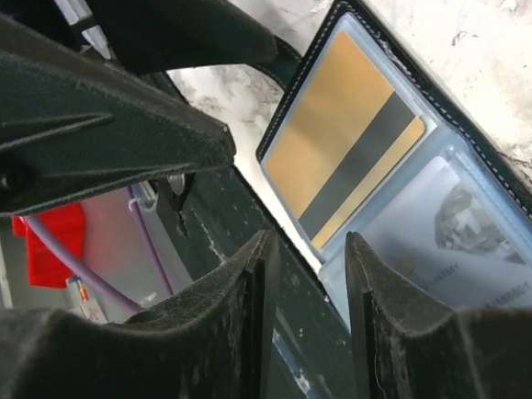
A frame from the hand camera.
Would the holder at x=484, y=151 sit on the left once the photo is rotated through 180 degrees?
=> Yes.
Suppose someone mistakenly exchanged the positions of the gold card at x=342, y=151 and the grey card at x=461, y=233. Would the gold card at x=342, y=151 end up on the right or left of the grey card at x=461, y=233 from this camera's view?
=> Right.
Moving the center of a region of interest from the grey card at x=461, y=233 over to the gold card at x=342, y=151, is the horizontal move to the left or right?
=> Left.
Between saying the holder at x=484, y=151 is on the photo's right and saying it is on the photo's left, which is accurate, the second or the first?
=> The first.
